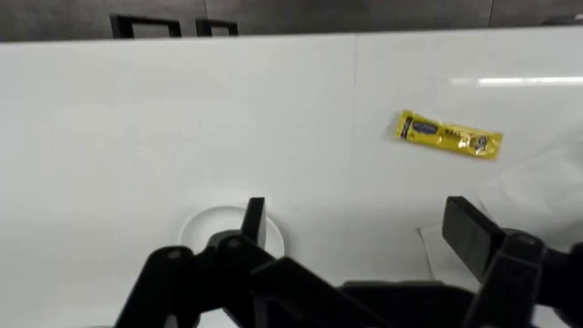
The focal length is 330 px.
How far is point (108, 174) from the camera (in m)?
0.371
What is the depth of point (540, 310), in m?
0.421
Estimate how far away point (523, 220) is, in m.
0.370
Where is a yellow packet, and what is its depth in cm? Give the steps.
Location: (448, 135)
Endpoints: (397, 123), (499, 148)
Size in pixels = √((499 − 397)² + (148 − 123)²) = 105 px
True size ≈ 10.9 cm
Distance from the camera = focal length × true size ÷ size in pixels = 330 × 10.9 ÷ 105 = 34.3 cm
